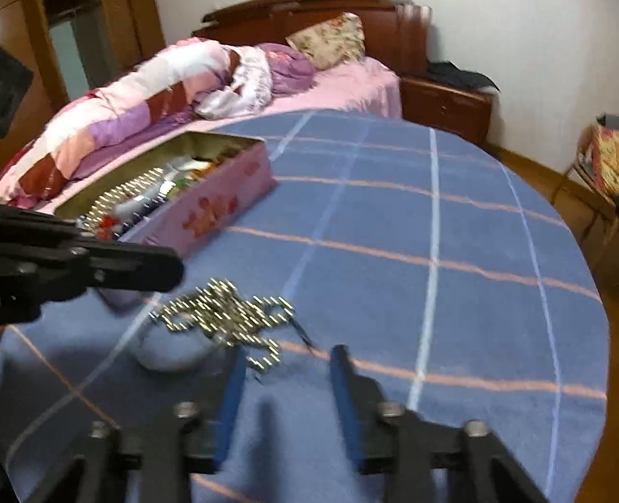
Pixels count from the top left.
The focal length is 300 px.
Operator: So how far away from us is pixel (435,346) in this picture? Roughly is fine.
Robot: approximately 15 centimeters
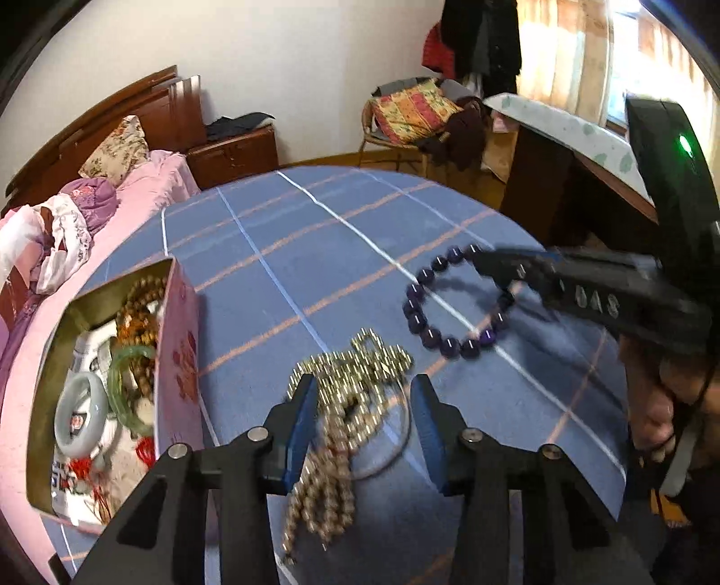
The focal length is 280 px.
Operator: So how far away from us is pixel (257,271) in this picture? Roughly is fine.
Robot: approximately 23 centimeters
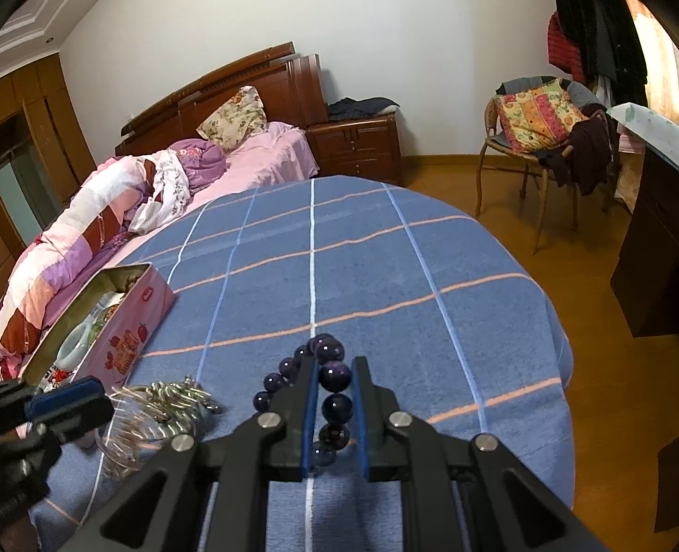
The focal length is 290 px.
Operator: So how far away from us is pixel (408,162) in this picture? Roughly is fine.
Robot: approximately 188 centimeters
